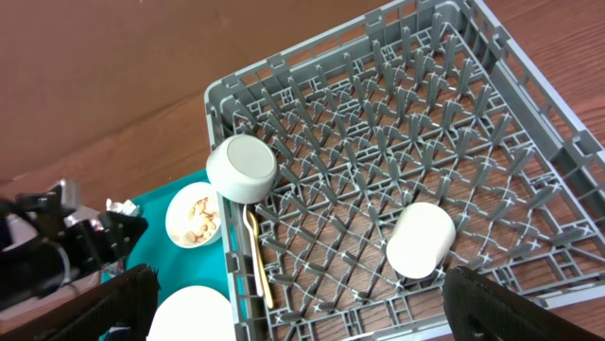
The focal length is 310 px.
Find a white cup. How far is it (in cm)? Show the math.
Location: (423, 237)
Opposite edges: (394, 227), (445, 253)
Apparent span = √((445 − 394)² + (253 − 227)²) = 57 px
True span ≈ 6.5 cm
Distance = focal length × true span ÷ apparent span = 310 × 6.5 ÷ 57 = 35.4 cm
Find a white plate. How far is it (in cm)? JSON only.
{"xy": [194, 315], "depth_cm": 51.9}
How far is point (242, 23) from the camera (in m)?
0.615
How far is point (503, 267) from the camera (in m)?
0.402
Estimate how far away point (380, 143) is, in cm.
49.7
